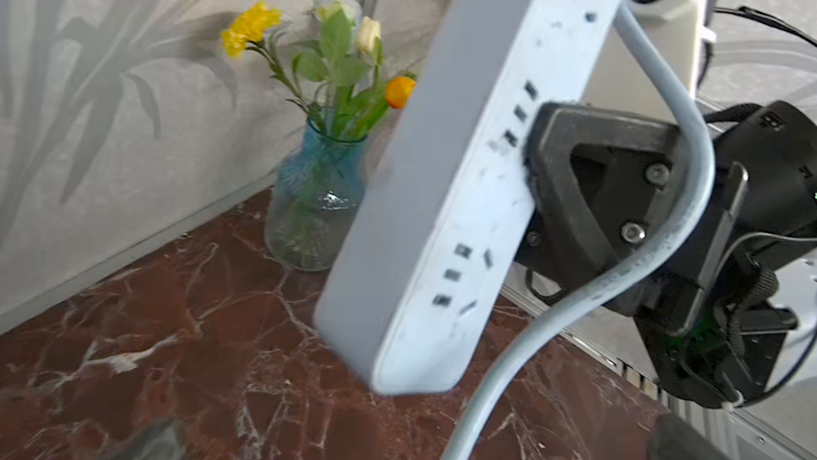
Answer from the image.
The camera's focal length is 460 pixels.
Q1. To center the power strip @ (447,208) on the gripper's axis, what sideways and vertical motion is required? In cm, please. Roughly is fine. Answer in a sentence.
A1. Jog 1 cm right and 3 cm up.

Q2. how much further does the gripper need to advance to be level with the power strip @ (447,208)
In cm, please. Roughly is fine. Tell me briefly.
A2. 3 cm more.

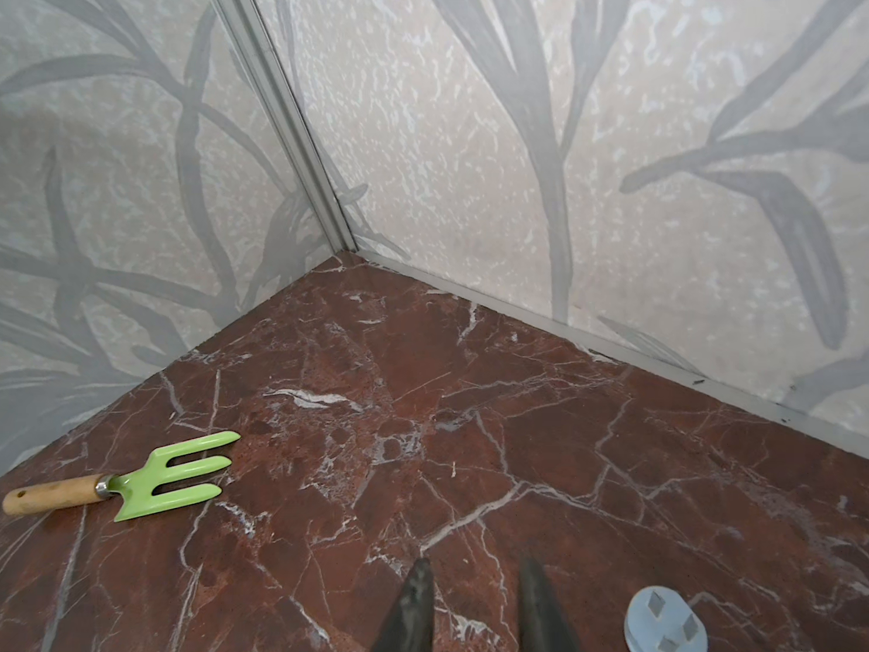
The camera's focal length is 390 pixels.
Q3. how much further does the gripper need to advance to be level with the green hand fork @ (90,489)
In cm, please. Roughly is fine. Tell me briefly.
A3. 19 cm more.

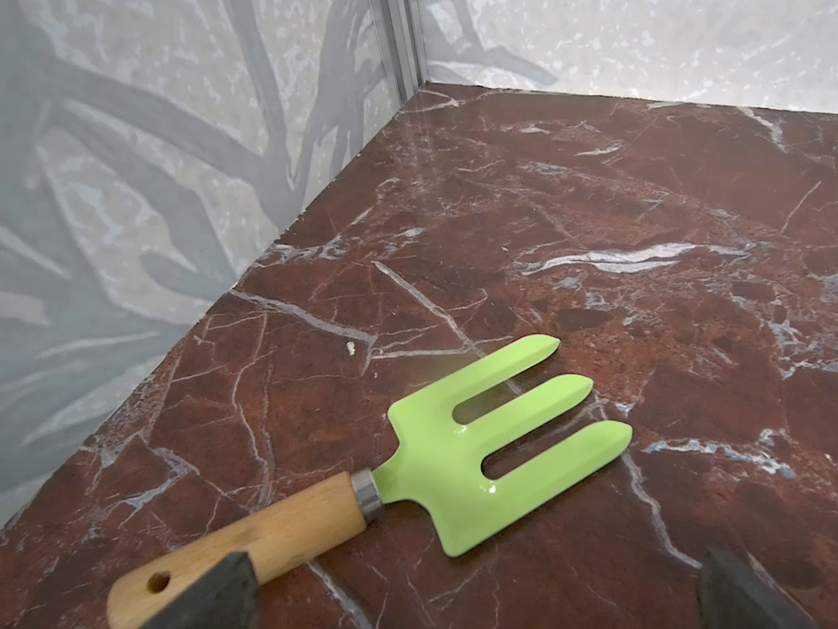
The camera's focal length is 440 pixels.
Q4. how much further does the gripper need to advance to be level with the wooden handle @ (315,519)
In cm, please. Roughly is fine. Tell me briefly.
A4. 5 cm more.

